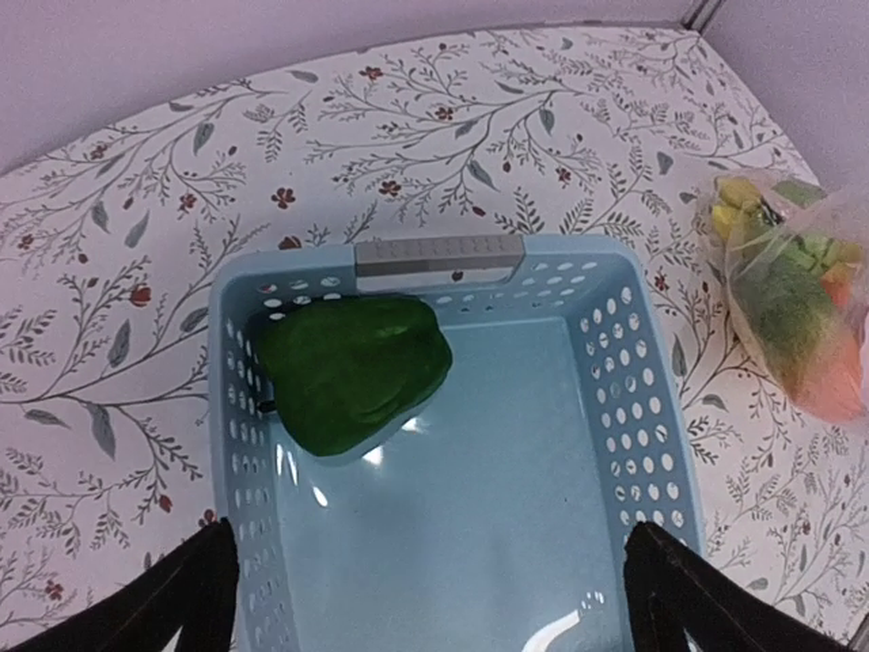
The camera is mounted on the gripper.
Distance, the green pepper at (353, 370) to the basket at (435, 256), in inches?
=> 2.4
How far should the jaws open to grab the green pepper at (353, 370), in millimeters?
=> 86
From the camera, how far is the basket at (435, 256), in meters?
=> 0.205
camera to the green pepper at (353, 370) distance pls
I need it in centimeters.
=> 20.0
